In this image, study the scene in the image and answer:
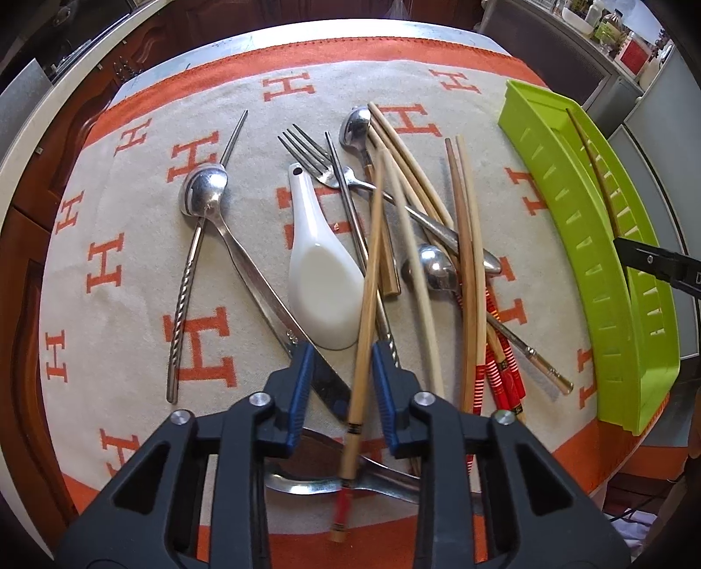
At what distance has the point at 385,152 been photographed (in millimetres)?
172

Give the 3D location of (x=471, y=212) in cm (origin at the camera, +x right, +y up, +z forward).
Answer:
(7.6, 3.7, 14.5)

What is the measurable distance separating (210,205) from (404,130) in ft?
0.498

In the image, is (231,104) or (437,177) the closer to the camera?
(437,177)

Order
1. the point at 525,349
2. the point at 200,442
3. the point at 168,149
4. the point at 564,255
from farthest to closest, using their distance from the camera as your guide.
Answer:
the point at 168,149 → the point at 564,255 → the point at 525,349 → the point at 200,442

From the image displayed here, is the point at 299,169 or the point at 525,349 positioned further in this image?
the point at 299,169

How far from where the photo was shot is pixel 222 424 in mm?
65

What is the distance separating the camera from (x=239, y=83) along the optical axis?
0.208 m

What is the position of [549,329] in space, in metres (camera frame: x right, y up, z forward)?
(0.137, -0.036, 0.138)

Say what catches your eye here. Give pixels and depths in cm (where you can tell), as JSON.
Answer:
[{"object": "tray", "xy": [570, 175]}, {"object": "metal spoon", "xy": [205, 188], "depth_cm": 15.3}, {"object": "twisted metal chopstick", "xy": [182, 300], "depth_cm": 14.0}, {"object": "white ceramic spoon", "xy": [320, 280], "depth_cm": 13.2}, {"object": "fork", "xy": [316, 158], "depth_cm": 17.3}, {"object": "bamboo chopstick", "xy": [368, 298], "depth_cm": 13.4}]

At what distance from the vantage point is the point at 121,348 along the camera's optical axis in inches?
5.18

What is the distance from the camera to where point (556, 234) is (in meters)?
0.160

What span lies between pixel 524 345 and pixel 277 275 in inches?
5.96

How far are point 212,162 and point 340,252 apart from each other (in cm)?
12.9

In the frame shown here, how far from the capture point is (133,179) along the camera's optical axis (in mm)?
173

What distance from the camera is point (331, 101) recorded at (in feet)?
0.640

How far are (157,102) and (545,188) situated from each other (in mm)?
406

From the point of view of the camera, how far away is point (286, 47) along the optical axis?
0.768ft
